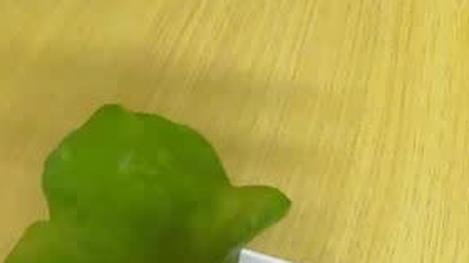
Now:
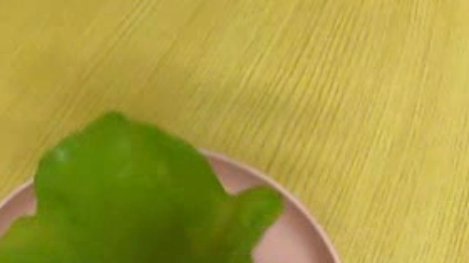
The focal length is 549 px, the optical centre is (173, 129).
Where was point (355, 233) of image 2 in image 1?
[20, 85]
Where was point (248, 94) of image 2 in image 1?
out of view
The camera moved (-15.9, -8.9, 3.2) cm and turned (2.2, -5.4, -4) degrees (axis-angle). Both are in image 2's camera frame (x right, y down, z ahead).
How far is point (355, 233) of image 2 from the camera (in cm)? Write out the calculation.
Match in image 1: (20, 85)
Lens distortion: too large to triangulate
Depth by eye ≈ 28.8 cm
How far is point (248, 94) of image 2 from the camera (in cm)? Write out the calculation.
Match in image 1: out of view, so can't triangulate
Depth by eye ≈ 34.8 cm
